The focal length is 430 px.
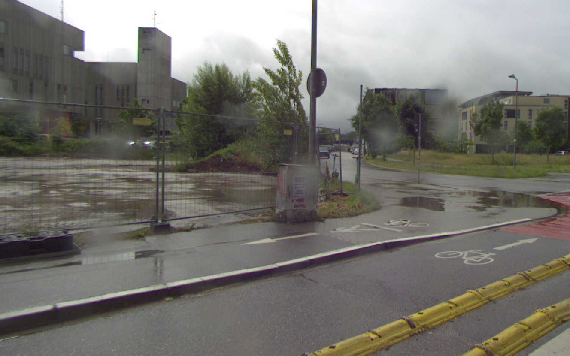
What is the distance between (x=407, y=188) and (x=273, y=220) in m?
9.27

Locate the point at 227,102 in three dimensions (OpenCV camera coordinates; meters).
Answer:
(-4.88, -6.30, 37.03)

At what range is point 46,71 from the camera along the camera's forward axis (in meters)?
79.7

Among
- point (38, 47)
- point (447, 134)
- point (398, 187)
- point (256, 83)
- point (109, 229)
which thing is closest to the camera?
point (109, 229)

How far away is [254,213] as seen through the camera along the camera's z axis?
9.29 metres

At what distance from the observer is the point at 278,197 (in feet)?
26.9

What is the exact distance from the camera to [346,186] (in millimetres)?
14646

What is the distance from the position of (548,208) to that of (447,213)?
3400mm

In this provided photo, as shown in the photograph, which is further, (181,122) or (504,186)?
(181,122)

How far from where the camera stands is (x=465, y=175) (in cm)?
2434

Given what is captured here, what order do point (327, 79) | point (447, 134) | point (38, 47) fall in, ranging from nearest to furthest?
point (327, 79)
point (447, 134)
point (38, 47)

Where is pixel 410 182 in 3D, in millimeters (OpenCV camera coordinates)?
(5600, 225, 18675)

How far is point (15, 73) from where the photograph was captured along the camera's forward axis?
240 ft

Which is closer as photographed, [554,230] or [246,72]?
[554,230]

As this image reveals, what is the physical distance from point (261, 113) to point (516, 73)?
23.2 metres

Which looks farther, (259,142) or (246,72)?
(246,72)

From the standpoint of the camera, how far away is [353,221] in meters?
8.45

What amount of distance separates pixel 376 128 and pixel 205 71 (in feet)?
63.6

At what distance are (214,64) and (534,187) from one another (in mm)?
28107

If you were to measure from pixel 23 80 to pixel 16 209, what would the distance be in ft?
252

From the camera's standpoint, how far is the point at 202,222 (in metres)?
7.89

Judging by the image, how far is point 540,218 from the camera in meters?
9.44

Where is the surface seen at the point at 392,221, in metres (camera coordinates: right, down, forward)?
(2.21, 0.85, 8.60)
